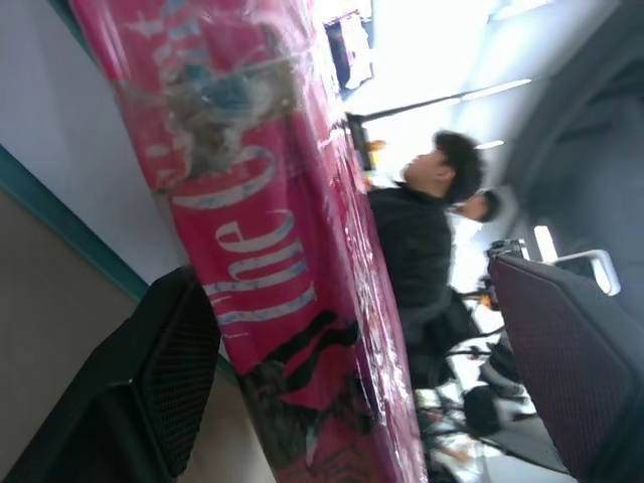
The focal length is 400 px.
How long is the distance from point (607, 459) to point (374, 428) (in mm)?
37

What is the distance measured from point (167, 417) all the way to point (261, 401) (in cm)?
1.6

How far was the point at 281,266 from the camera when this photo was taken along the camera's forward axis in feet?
0.199

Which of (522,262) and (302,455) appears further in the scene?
(522,262)

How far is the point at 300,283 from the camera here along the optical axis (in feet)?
0.203

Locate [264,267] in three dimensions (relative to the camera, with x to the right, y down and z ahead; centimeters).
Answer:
(-0.9, 0.4, 6.1)

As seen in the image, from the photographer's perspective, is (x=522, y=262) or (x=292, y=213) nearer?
(x=292, y=213)

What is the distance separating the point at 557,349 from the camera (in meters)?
0.073

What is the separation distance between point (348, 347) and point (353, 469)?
0.078 feet

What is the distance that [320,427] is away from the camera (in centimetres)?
6.8

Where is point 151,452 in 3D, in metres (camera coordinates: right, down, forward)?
(-0.028, 0.034, 0.063)

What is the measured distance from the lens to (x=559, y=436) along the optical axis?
0.242 ft

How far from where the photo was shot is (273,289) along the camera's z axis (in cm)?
6.1

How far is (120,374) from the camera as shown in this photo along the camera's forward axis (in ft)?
0.192

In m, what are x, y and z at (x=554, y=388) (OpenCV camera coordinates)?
(0.044, 0.028, 0.075)

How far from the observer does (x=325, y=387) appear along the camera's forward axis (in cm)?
6.6

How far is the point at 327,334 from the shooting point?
0.065 metres

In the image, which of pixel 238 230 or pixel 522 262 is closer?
pixel 238 230

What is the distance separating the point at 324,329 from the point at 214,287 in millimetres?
19

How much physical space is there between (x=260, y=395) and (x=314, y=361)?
11 mm

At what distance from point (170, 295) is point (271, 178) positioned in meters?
0.033
